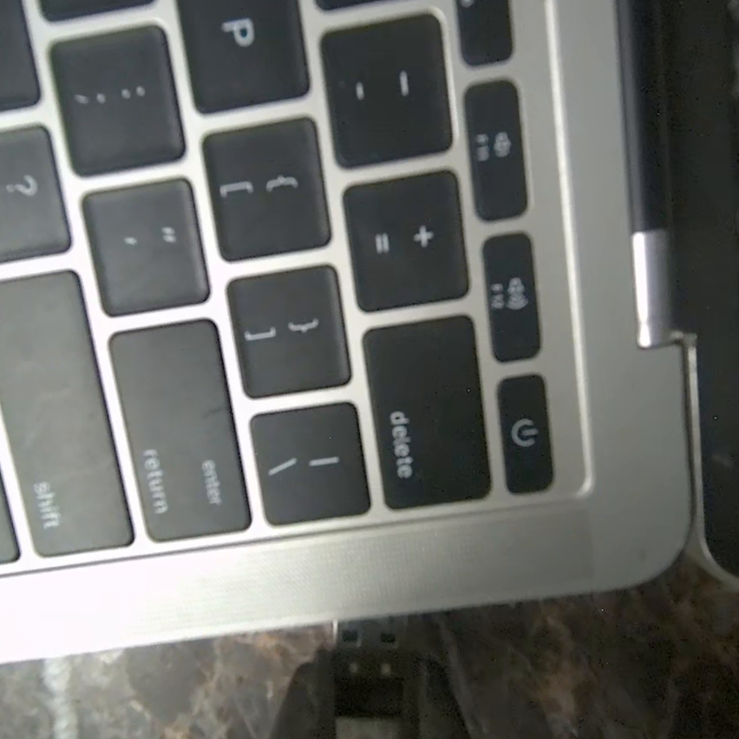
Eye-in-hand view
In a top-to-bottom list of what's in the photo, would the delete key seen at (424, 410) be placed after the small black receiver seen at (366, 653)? no
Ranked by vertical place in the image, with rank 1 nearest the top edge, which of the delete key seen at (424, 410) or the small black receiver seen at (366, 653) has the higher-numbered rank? the small black receiver
